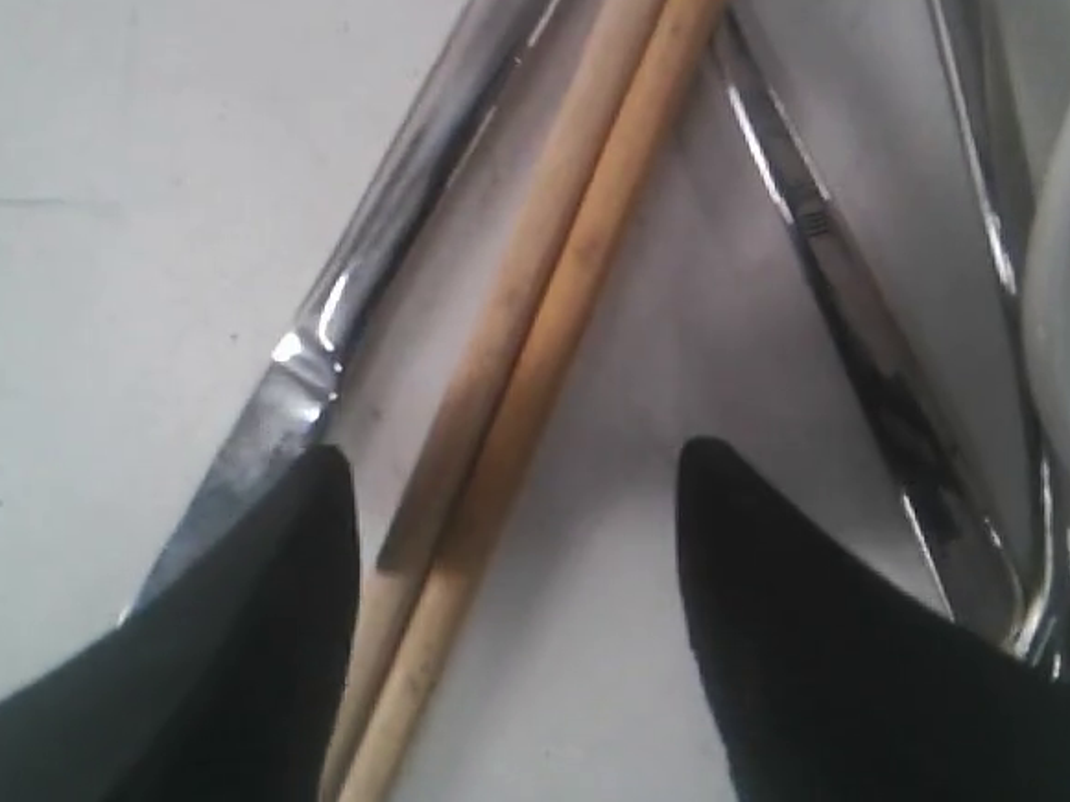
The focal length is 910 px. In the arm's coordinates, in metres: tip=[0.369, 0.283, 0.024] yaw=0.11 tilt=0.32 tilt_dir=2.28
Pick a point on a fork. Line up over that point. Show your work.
Fork: at (836, 314)
Where the gripper would land: (516, 529)
Error right in the picture ≈ 0.044 m
Error up in the picture ≈ 0.033 m
Picture right, in the arm's axes = (cos(yaw), sin(yaw)) = (cos(0.11), sin(0.11)) = (0.994, 0.110)
Picture up, in the arm's axes = (-sin(yaw), cos(yaw)) = (-0.110, 0.994)
Move = error right × picture right + error up × picture up = 0.044 × (0.994, 0.110) + 0.033 × (-0.110, 0.994) = (0.040, 0.038) m
Target = tip + move = (0.369, 0.283) + (0.040, 0.038) = (0.409, 0.321) m
Length of the move = √(0.040² + 0.038²) = 0.055 m
Lined up already (within 0.02 m)? 0.055 ≥ 0.02, so no
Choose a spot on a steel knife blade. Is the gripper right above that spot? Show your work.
Steel knife blade: at (416, 176)
Where the gripper would land: (516, 529)
Error right in the picture ≈ -0.016 m
Error up in the picture ≈ 0.052 m
Picture right, in the arm's axes = (cos(yaw), sin(yaw)) = (cos(0.11), sin(0.11)) = (0.994, 0.110)
Picture up, in the arm's axes = (-sin(yaw), cos(yaw)) = (-0.110, 0.994)
Move = error right × picture right + error up × picture up = -0.016 × (0.994, 0.110) + 0.052 × (-0.110, 0.994) = (-0.022, 0.050) m
Target = tip + move = (0.369, 0.283) + (-0.022, 0.050) = (0.347, 0.333) m
Length of the move = √((-0.022)² + 0.050²) = 0.055 m
Lined up (within 0.02 m)? 0.055 ≥ 0.02, so no
